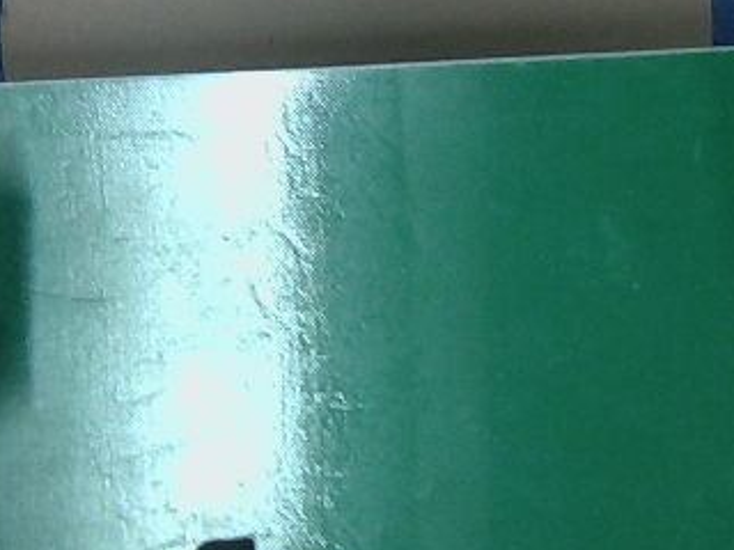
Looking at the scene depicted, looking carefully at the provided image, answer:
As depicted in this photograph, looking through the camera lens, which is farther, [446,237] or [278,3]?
[278,3]

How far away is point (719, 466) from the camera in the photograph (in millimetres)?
257

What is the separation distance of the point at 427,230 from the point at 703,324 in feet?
0.237

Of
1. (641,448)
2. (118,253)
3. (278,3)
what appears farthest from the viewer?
(278,3)

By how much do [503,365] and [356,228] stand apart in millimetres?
51

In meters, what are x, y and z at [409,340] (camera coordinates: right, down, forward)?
(0.011, 0.017, 0.275)

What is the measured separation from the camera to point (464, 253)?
26.8 centimetres

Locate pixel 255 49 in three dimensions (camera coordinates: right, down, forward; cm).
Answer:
(-3.6, -7.4, 34.8)

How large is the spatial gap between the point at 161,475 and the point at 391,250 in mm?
89

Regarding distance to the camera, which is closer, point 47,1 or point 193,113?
point 193,113

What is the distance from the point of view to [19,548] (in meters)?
0.316

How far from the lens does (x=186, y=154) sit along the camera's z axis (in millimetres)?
284

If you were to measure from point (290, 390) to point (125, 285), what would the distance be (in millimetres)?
53

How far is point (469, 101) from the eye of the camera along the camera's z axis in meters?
0.260

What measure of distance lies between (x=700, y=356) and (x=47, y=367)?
0.175 metres

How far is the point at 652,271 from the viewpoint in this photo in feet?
0.836

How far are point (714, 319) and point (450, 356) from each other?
0.219ft

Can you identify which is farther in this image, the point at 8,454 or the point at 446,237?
the point at 8,454

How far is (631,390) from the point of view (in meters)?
0.261

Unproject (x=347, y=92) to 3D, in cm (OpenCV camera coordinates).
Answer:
(-0.5, -4.6, 26.9)

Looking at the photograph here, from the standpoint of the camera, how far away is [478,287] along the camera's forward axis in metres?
0.268

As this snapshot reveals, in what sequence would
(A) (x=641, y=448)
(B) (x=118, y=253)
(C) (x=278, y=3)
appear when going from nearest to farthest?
1. (A) (x=641, y=448)
2. (B) (x=118, y=253)
3. (C) (x=278, y=3)

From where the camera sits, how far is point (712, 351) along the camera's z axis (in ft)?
0.832
